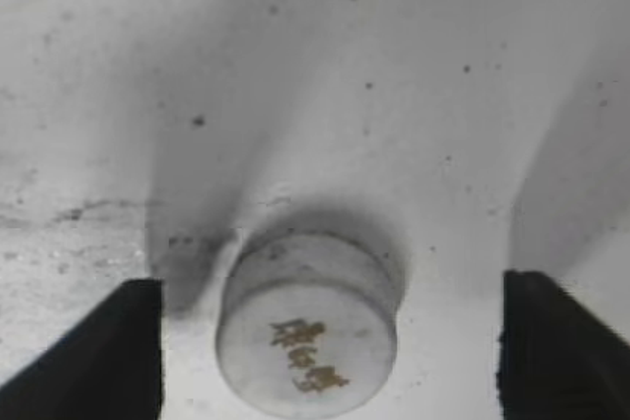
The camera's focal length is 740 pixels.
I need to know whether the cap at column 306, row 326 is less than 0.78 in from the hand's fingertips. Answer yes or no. Yes
